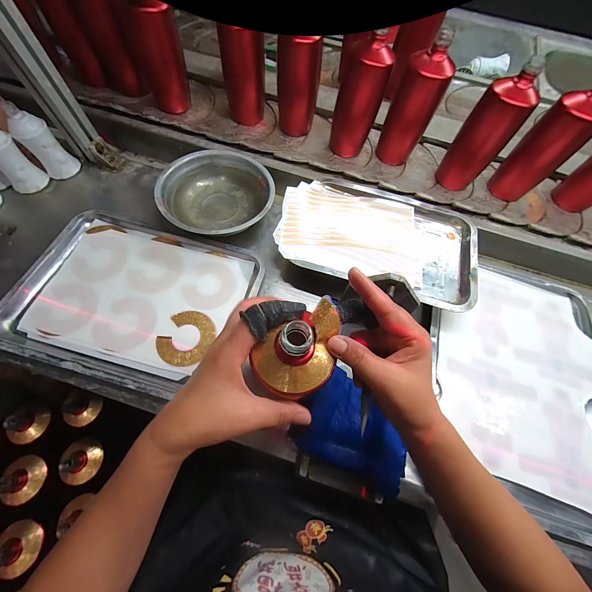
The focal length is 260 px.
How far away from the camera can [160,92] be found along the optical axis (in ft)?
1.854

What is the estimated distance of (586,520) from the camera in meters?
0.324

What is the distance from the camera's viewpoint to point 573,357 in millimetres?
418

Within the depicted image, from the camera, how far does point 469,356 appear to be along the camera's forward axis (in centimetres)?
41.1

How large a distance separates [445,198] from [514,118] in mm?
150

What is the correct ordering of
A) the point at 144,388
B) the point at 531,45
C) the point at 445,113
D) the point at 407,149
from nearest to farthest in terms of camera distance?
the point at 144,388
the point at 407,149
the point at 445,113
the point at 531,45

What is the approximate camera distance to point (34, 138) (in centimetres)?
45.4

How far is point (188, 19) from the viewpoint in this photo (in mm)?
756

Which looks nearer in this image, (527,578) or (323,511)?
(527,578)

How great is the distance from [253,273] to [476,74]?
0.917 metres

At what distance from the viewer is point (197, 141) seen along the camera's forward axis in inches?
21.11

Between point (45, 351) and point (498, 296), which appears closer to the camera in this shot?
point (45, 351)

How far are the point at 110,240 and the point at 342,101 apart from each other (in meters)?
0.494

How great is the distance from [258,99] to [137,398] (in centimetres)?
60.6

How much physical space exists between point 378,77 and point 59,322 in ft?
2.132

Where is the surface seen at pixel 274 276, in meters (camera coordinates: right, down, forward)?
(-0.038, -0.034, 0.459)

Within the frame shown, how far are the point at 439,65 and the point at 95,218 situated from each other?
2.097 feet

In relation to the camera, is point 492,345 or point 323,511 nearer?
point 323,511

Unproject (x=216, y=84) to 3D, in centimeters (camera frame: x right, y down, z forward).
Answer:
(-19.7, -52.2, 64.1)

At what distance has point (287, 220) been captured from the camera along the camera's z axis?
1.425 ft

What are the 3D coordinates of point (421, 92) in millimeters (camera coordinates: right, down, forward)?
(221, -359, 459)

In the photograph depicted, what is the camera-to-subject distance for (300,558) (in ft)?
0.847

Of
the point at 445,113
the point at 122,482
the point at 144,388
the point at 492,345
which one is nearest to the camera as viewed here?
the point at 122,482
